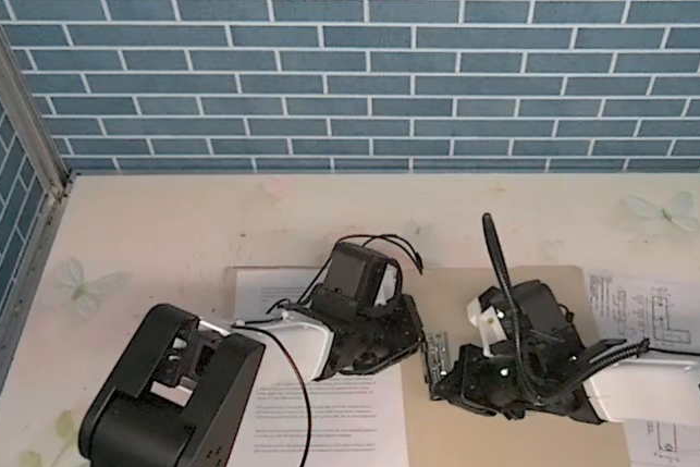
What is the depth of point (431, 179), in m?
1.25
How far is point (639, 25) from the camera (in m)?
1.07
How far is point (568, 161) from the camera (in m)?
1.27
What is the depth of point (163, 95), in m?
1.17
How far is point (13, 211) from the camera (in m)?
1.17
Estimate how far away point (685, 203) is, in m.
1.22
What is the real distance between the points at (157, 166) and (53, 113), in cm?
17.0
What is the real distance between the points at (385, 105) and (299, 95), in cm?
12.6
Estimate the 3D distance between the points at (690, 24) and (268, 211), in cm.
65.3
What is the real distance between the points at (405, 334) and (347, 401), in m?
0.12
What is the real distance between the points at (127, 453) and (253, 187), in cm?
71.6
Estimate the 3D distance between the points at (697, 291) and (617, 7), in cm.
40.1
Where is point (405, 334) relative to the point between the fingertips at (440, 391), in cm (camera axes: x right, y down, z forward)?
-4.3, -7.5, -4.5
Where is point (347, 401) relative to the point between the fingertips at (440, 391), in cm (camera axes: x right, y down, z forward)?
-11.4, 1.1, -0.6
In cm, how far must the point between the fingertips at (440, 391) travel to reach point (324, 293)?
22.4
